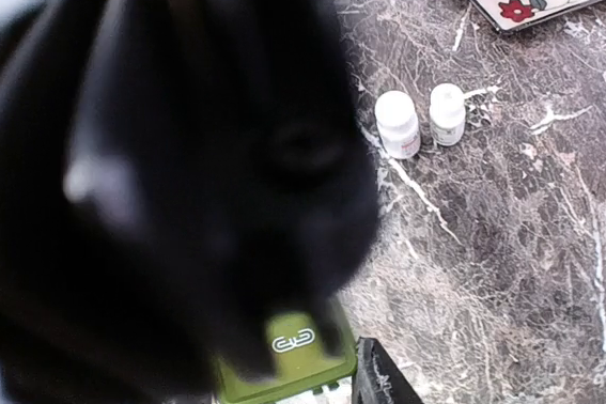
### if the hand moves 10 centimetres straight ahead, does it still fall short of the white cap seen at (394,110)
Yep

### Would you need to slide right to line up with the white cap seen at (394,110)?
Yep

